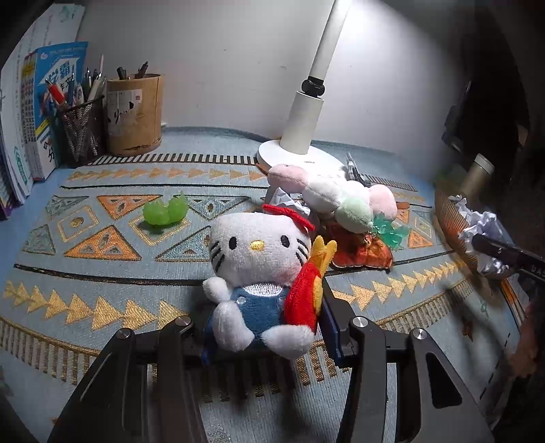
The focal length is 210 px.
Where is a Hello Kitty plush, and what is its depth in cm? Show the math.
Pixel: (260, 254)
Opposite edges: (215, 273), (321, 288)
Apparent span = sqrt((321 - 215)^2 + (288 - 273)^2) = 107 px
True span ≈ 5.2 cm
Depth = focal length * true span / apparent span = 210 * 5.2 / 107 = 10.2 cm
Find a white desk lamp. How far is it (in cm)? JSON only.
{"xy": [292, 150], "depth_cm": 33.1}
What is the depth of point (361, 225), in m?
0.173
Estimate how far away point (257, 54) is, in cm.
26.8
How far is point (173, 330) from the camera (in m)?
0.069
